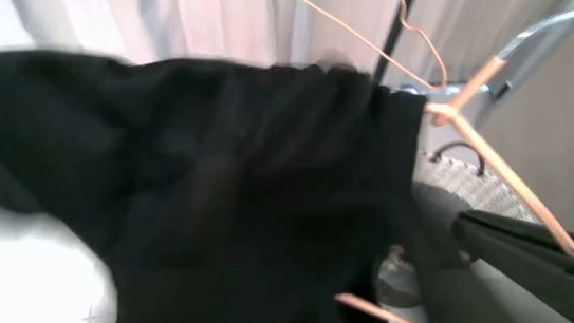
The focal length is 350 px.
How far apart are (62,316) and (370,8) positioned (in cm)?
162.8

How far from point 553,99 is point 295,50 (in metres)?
1.038

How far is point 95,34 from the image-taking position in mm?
1285

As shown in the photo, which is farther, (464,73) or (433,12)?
(464,73)

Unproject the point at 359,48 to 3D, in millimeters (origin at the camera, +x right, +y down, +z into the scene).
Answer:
(335, -523, 1597)

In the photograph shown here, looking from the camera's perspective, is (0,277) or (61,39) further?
(61,39)

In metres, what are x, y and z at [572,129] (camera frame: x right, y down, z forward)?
(1.071, -0.121, 1.310)

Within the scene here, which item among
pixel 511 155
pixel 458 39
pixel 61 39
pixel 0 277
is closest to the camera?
pixel 0 277

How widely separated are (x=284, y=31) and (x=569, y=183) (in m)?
1.252

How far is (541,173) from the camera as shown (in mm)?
1424

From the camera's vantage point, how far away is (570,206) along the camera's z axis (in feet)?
4.347

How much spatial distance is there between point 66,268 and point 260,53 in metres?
1.128

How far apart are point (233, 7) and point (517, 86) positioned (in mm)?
1254

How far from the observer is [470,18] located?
5.400 feet

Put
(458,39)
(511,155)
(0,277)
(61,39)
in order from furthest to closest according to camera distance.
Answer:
(458,39) > (511,155) > (61,39) > (0,277)

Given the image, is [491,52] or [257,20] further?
[491,52]

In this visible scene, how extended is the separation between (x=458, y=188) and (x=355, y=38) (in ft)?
2.743

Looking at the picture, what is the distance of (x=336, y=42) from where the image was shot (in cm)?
156.2

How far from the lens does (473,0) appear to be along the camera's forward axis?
1.573 meters

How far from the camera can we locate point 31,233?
1187 mm

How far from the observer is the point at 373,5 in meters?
1.462

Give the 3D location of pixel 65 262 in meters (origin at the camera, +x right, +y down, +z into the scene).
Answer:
(-0.778, 0.354, 1.141)

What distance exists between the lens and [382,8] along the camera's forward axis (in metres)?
1.485
